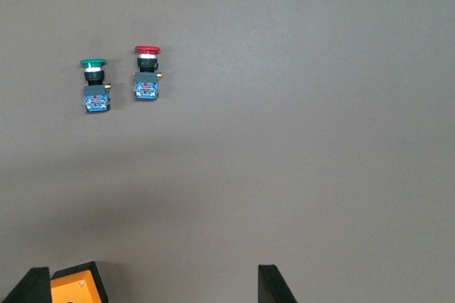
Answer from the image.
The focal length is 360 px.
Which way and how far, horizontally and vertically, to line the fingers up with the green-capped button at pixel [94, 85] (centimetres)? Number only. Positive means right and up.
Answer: -11.0, 10.0
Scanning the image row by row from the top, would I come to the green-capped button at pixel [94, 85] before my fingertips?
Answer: yes
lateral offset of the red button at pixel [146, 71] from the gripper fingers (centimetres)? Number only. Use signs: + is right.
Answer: -3.2
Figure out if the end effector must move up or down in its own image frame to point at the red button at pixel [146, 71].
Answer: up
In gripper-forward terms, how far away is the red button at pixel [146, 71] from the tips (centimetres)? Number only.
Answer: 38.3
